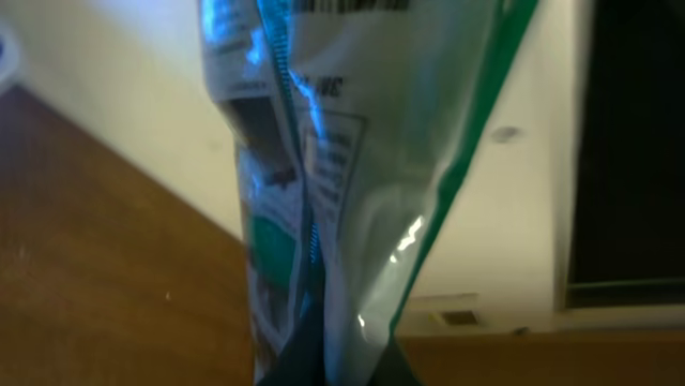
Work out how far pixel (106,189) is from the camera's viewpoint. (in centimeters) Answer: roughly 29.9 cm
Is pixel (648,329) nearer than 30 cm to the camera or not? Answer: no
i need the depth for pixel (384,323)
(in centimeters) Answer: roughly 6.5 cm
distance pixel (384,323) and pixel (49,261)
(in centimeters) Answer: roughly 29.1 cm
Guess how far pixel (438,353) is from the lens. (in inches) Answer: roughly 27.2 in
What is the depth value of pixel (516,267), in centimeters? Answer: roughly 43.8 cm
